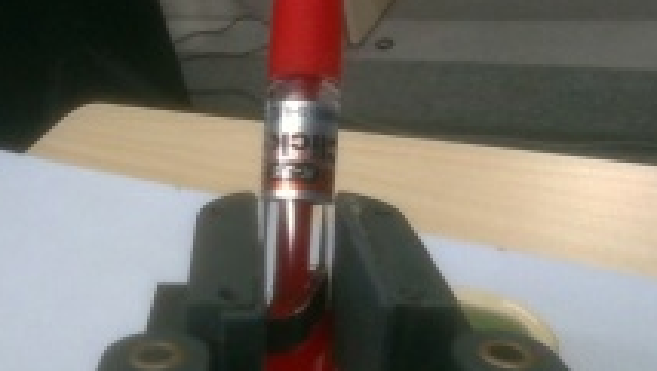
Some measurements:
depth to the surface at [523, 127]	1.466 metres
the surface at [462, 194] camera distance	0.395 metres
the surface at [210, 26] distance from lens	2.131 metres
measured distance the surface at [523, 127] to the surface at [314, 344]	1.438 metres
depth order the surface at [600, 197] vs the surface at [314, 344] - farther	the surface at [600, 197]
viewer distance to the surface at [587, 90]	1.518 metres
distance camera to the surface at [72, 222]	0.412 metres
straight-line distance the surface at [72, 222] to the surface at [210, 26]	1.815 metres
